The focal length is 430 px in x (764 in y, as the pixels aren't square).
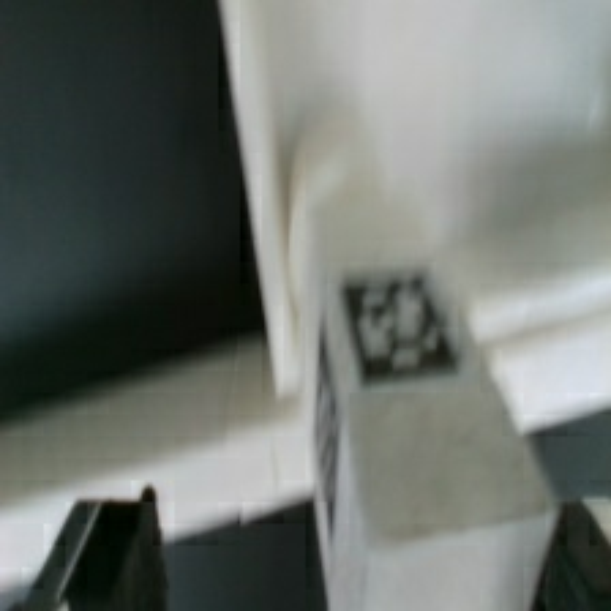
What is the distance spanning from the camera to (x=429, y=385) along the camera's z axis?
0.080 meters

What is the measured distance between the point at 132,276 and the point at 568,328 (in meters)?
0.156

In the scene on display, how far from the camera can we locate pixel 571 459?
205mm

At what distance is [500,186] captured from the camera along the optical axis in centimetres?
15.6

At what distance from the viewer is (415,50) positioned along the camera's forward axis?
139 millimetres

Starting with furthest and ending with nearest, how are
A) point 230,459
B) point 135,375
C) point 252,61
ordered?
point 135,375 → point 230,459 → point 252,61

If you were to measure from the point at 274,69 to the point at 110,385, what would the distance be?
105 mm

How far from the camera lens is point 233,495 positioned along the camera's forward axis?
0.161 meters

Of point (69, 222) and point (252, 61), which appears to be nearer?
point (252, 61)

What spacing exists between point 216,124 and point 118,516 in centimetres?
8.8

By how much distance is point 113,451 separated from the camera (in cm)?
15.7

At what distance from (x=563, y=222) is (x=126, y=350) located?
16.8 cm

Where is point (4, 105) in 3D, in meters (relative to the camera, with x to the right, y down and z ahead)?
(-0.101, -0.037, 0.143)

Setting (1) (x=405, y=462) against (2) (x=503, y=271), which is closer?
(1) (x=405, y=462)

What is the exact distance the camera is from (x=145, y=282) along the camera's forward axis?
0.547ft

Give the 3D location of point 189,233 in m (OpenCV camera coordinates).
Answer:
(-0.045, -0.014, 0.160)

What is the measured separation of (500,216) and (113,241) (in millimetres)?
144

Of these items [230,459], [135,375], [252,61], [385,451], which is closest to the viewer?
[385,451]

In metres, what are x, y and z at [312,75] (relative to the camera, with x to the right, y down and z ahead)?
(0.001, -0.041, 0.141)

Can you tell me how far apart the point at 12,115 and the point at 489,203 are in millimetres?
167

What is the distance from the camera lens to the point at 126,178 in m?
0.152

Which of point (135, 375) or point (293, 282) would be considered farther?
point (135, 375)

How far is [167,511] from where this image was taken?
0.162 metres
